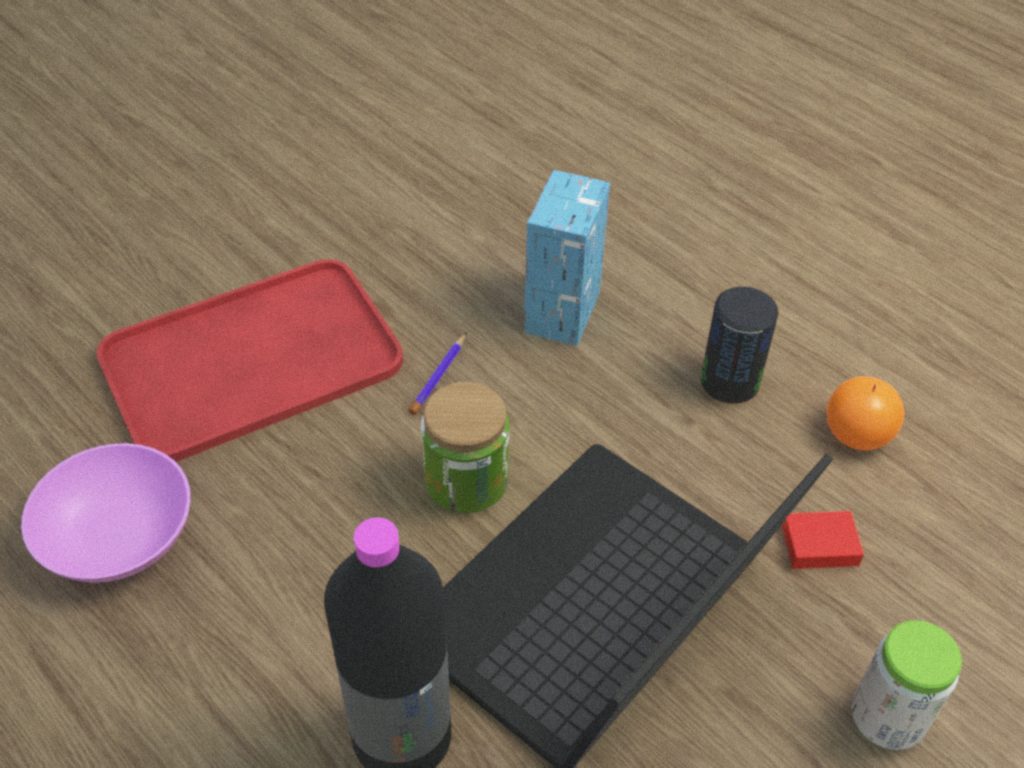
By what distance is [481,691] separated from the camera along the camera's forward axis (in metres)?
1.068

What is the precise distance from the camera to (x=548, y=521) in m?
1.190

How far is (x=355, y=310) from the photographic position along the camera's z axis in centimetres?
139.2

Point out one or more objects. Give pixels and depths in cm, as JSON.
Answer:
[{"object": "tray", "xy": [247, 358], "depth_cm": 134.0}, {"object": "box", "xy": [822, 540], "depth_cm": 116.7}]

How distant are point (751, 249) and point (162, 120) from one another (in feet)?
2.665

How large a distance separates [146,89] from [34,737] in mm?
964

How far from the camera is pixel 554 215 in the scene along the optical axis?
1.256 meters

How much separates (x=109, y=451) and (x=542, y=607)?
18.26 inches

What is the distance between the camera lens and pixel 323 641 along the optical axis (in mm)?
1112

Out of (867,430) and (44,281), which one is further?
(44,281)

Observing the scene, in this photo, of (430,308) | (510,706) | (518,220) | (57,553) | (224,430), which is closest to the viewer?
(510,706)

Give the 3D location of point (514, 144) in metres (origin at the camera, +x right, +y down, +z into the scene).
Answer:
(0.003, -0.322, 1.605)

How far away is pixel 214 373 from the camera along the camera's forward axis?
1.325m

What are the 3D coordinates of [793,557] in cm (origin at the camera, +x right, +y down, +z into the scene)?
(27.5, 16.9, 116.4)

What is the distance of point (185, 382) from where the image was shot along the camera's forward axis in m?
1.316

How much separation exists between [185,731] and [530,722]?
0.304 metres

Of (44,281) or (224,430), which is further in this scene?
(44,281)

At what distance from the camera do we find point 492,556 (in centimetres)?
116.2
